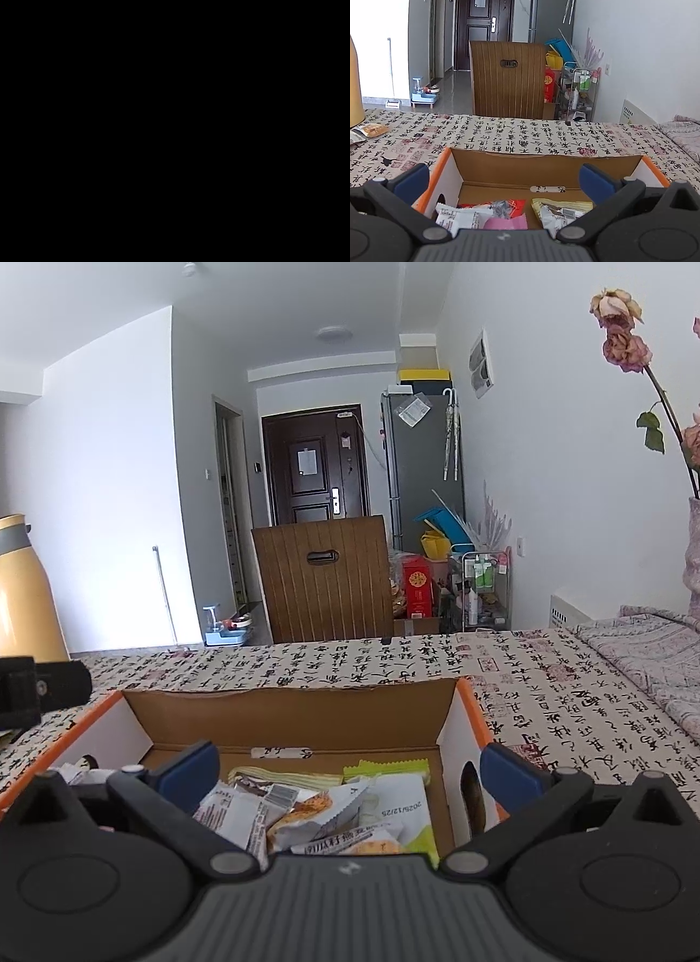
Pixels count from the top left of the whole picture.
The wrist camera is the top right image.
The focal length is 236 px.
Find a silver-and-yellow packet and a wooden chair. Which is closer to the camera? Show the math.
Silver-and-yellow packet: pixel (562, 212), depth ≈ 29.5 cm
Wooden chair: pixel (508, 80), depth ≈ 115.1 cm
Comparison: 29.5 < 115.1
Closer to the camera: silver-and-yellow packet
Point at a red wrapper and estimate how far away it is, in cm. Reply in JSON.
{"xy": [510, 204], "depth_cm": 28.5}
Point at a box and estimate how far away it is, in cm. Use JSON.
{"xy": [546, 164], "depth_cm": 35.0}
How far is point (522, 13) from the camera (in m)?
4.35
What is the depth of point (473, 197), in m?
0.34
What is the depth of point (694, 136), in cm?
54.4
